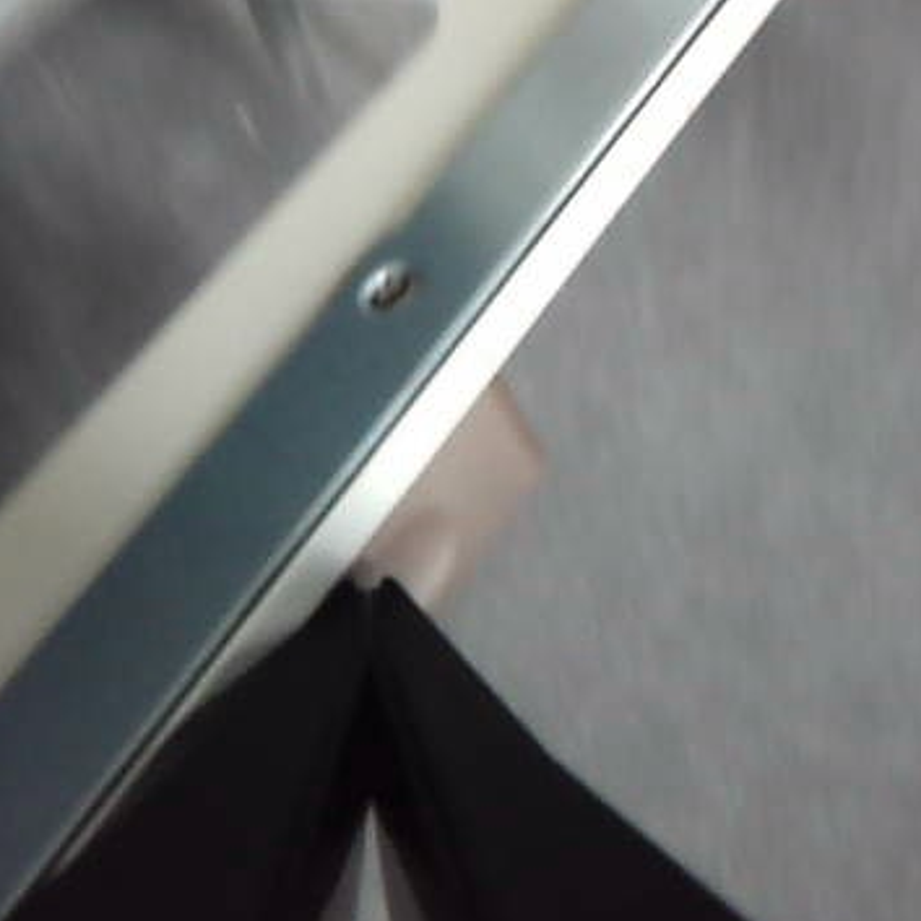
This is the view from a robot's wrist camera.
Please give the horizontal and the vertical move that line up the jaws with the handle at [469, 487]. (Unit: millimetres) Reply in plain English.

The move is 10 millimeters right and 11 millimeters up.

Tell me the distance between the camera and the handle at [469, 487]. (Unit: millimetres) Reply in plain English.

Around 125 millimeters.

